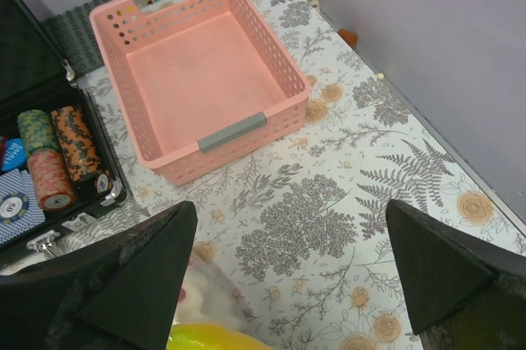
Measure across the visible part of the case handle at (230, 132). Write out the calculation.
True size: about 7.9 cm
Endpoints: (200, 147), (265, 117)
Size in the image = sqrt((265 - 200)^2 + (147 - 117)^2) = 72 px
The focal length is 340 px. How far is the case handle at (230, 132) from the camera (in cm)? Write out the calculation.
Depth = focal length * true size / size in the image = 340 * 7.9 / 72 = 37.3 cm
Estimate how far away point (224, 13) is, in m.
0.563
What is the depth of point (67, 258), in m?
0.084
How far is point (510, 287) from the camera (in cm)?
6.5
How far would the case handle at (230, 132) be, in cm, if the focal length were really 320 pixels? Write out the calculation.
Depth = focal length * true size / size in the image = 320 * 7.9 / 72 = 35.1 cm
